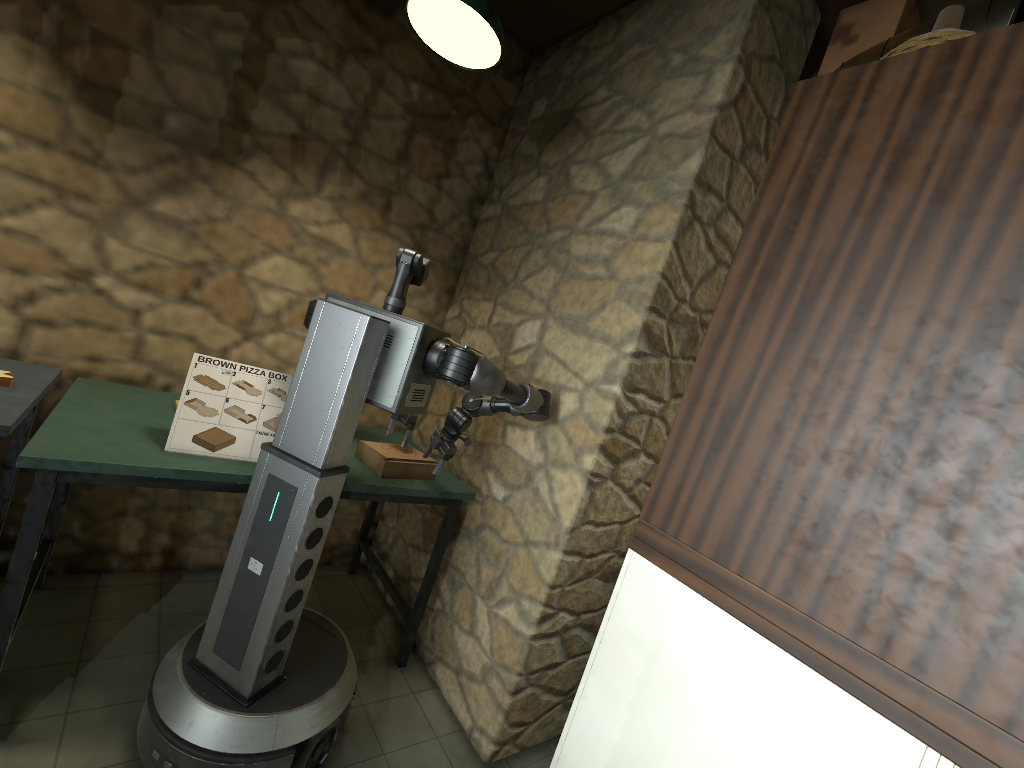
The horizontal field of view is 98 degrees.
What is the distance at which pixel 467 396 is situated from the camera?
160.2 cm

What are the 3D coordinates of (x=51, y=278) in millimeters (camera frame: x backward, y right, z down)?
(-1507, -1554, -356)

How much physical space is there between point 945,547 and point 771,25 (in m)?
1.607

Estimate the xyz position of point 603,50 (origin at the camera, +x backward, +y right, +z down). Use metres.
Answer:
(-1.887, 0.387, -1.409)

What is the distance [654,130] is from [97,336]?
212.1 centimetres

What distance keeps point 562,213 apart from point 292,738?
76.41 inches

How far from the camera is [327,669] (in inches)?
53.91

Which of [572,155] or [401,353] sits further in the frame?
[572,155]

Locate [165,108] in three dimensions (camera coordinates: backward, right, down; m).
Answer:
(-1.571, -1.219, -0.969)

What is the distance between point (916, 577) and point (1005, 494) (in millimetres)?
188

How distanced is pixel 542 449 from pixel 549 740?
113.3cm

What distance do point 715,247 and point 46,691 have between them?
8.134 feet

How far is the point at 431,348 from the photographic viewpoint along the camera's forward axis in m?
1.281

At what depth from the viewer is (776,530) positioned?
0.930 metres

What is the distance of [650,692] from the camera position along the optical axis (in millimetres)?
1052

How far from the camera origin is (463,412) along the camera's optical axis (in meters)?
1.603

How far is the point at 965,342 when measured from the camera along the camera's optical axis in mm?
779

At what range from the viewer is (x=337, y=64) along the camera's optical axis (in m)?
1.840

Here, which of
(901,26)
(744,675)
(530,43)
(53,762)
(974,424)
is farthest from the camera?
(530,43)

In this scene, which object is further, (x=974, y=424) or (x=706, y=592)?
(x=706, y=592)

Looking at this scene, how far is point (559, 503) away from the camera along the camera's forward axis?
151.4 cm

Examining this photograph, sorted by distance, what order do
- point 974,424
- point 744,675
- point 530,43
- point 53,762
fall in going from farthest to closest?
1. point 530,43
2. point 53,762
3. point 744,675
4. point 974,424

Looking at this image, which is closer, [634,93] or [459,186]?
[634,93]
